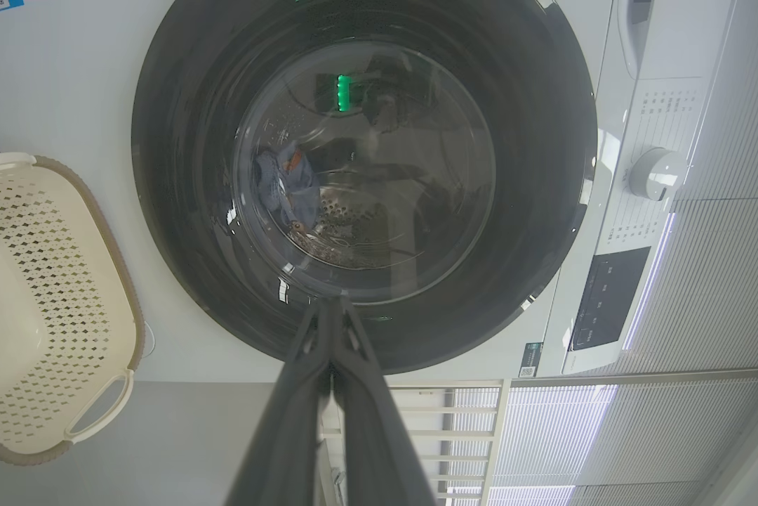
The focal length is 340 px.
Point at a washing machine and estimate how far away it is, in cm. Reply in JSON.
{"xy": [373, 152], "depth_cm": 39.7}
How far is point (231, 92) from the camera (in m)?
0.349
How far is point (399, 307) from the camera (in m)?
0.453
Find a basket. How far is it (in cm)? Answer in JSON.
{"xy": [17, 322], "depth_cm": 44.3}
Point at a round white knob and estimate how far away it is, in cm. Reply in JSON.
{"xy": [657, 176], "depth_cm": 37.1}
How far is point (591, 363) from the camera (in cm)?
50.5
